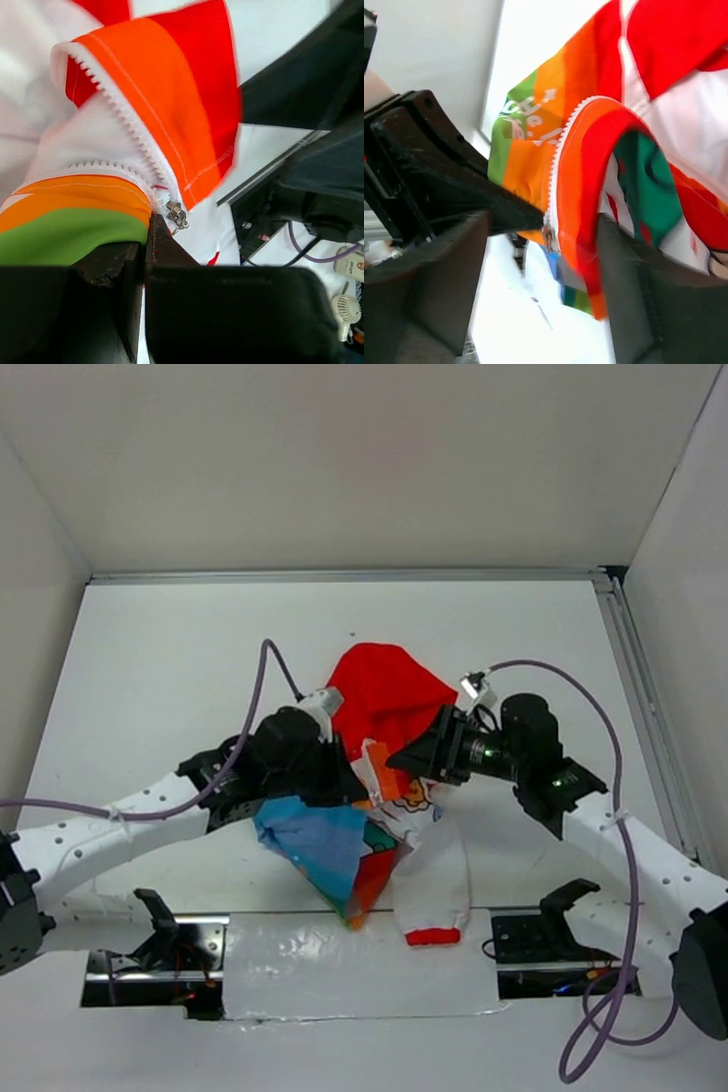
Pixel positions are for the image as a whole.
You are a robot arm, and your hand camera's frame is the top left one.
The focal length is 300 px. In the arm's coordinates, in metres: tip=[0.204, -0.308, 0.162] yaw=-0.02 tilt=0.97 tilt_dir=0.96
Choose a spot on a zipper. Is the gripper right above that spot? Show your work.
Zipper: at (120, 98)
Spot straight below the gripper: (49, 186)
Offset right in the image: about -0.021 m, ignoring height (the point only appears right of the landing spot because of the viewpoint)
Offset up in the image: about 0.056 m
Image right, in the arm's axes = (cos(yaw), sin(yaw)) = (cos(-0.02), sin(-0.02)) = (1.000, -0.020)
Image up, in the arm's axes = (-sin(yaw), cos(yaw)) = (0.020, 1.000)
Move = offset right * image right + offset up * image up = -0.021 * (1.000, -0.020) + 0.056 * (0.020, 1.000) = (-0.020, 0.056) m
Goal = tip + move = (0.204, -0.308) + (-0.020, 0.056) = (0.184, -0.252) m
Length of the move = sqrt((-0.020)^2 + 0.056^2) = 0.059 m
Lined up (within 0.02 m)? 0.059 >= 0.02, so no
